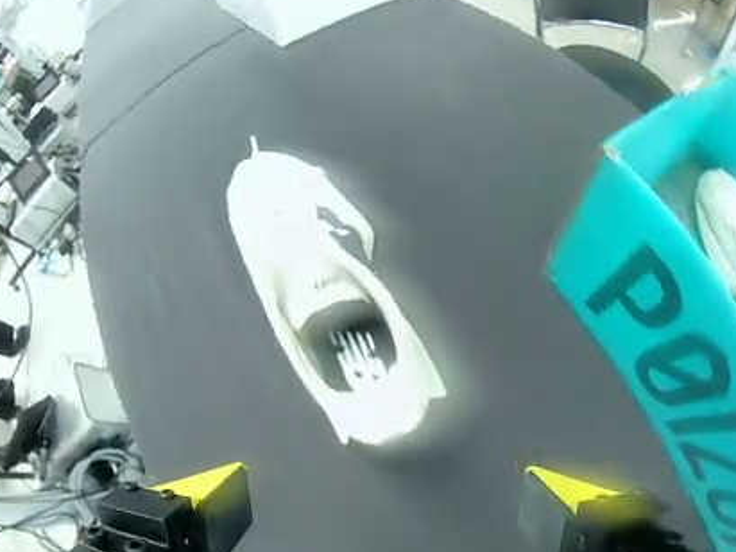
Looking at this photo, is the spot at (564, 414) or the spot at (110, 330) farther from where the picture was taken?
spot at (110, 330)
How far is the spot at (228, 325) from me, looking through this camera? In centimeters, please. A rough figure will do. Leave out the unit.
34
Please give distance of the spot at (110, 330) from the spot at (564, 414). In centimeters, please. A rough figure will do. Leave out the unit.
48
I'd like to know the distance between the spot at (394, 149) and the spot at (373, 183). In centimeters, please. A rough figure will do. Leave out the unit.
5
